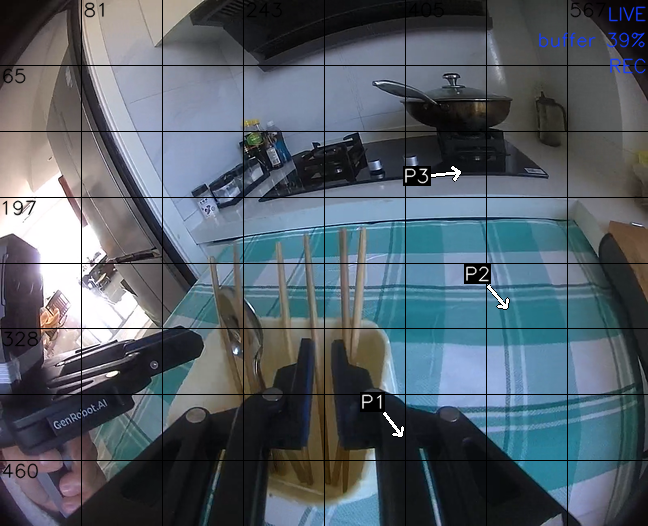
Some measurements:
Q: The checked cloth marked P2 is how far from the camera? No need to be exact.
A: 258mm
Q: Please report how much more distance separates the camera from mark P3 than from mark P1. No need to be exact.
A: 386mm
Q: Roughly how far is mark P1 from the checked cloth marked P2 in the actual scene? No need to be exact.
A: 296mm
